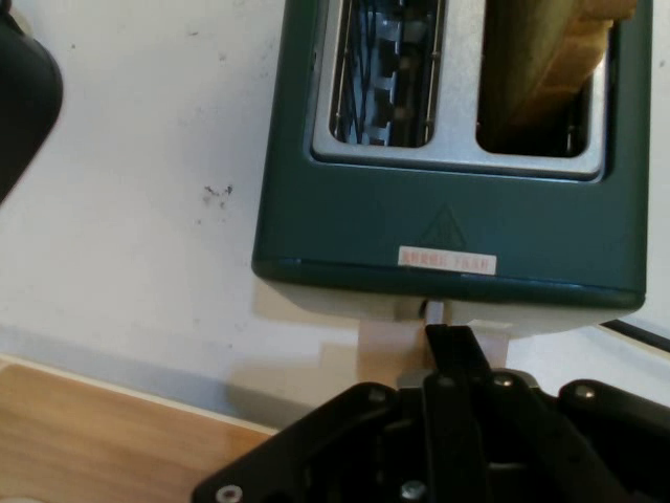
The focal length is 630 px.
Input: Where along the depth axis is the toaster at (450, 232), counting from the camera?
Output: It's roughly 20.2 cm from the lens.
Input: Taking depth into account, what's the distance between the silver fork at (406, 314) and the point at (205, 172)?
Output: This image doesn't seem to have a silver fork in it.
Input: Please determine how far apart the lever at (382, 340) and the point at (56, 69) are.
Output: Looks like 26.6 cm.
